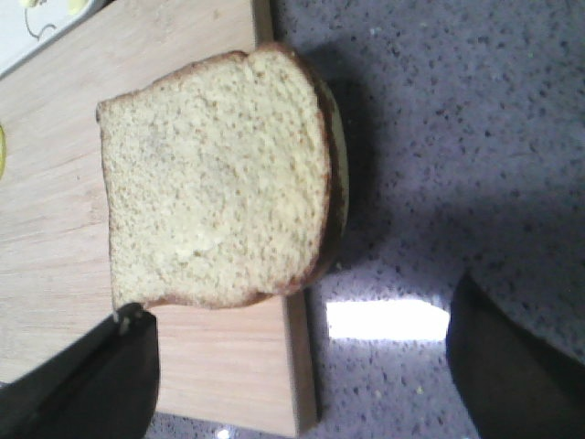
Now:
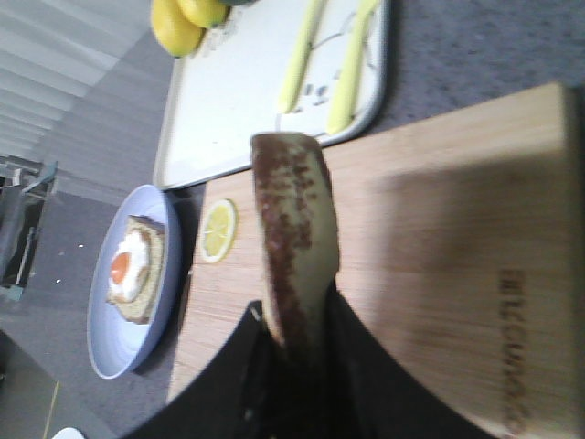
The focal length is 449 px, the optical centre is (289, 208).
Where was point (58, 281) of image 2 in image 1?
out of view
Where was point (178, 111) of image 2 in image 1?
out of view
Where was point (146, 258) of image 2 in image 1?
out of view
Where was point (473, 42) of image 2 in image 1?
out of view
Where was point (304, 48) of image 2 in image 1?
out of view
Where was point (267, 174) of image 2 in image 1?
moved
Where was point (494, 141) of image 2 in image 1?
out of view
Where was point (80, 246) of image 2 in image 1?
out of view
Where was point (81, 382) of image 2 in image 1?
out of view
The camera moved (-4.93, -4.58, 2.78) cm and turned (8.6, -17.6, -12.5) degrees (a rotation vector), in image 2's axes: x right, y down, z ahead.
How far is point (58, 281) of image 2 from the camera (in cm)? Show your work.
Same point in image 1: out of view, so can't triangulate
Depth by eye ≈ 85.4 cm
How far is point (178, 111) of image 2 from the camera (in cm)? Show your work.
Same point in image 1: out of view, so can't triangulate
Depth by eye ≈ 60.5 cm
